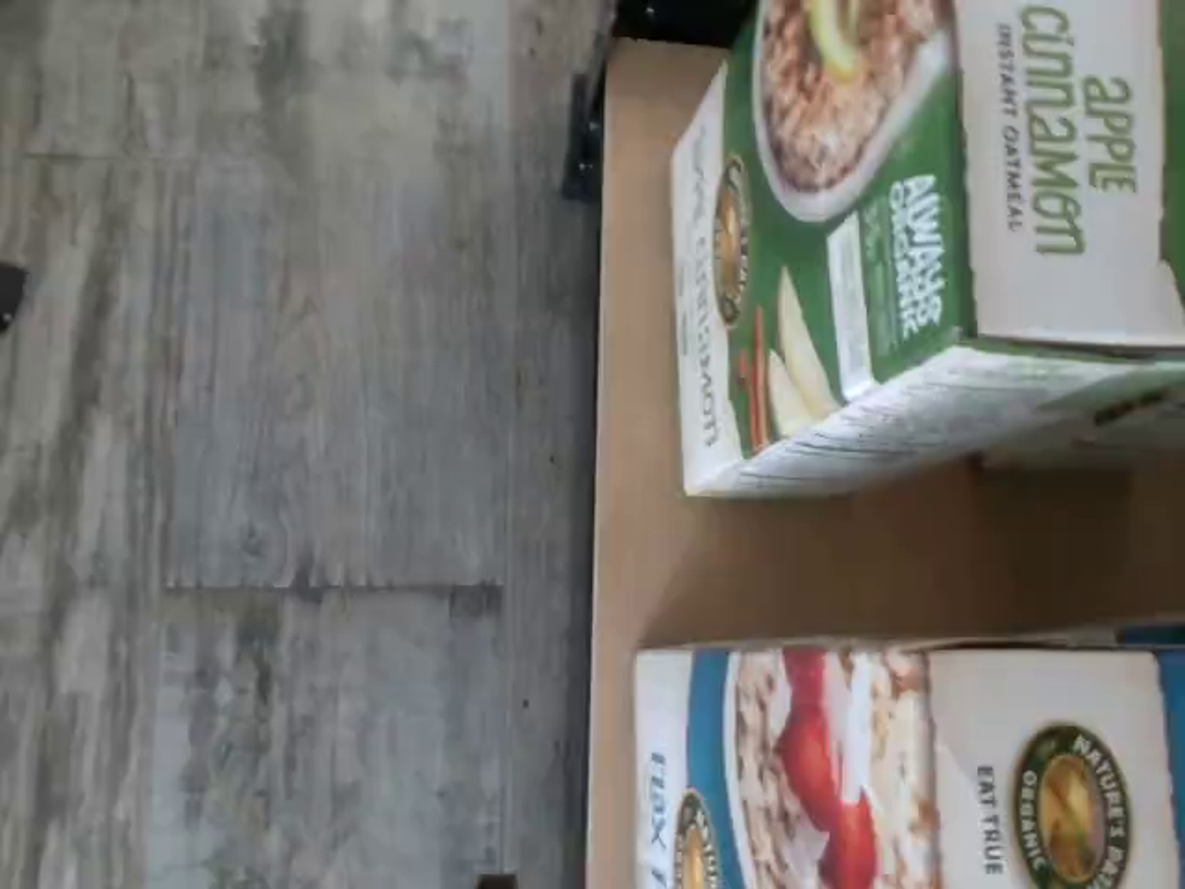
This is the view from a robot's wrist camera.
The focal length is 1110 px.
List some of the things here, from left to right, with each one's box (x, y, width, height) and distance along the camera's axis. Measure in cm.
1. blue oatmeal box: [635, 646, 550, 243], 23.3 cm
2. green oatmeal box: [672, 0, 513, 496], 21.1 cm

